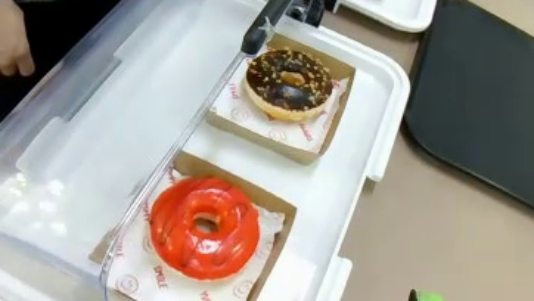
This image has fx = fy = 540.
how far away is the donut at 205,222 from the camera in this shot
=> 0.445 m
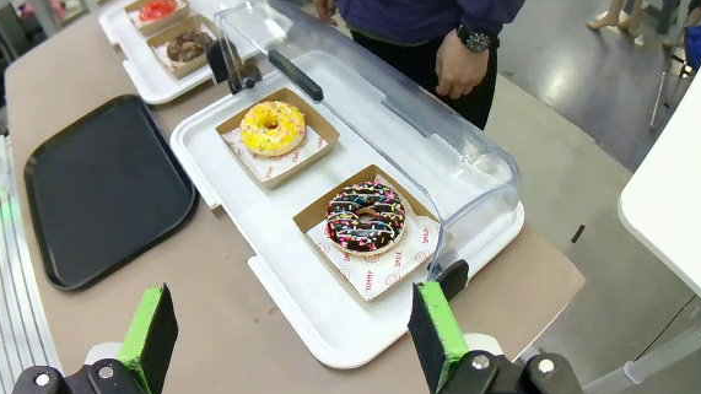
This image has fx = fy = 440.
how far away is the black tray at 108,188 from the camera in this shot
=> 0.643 m
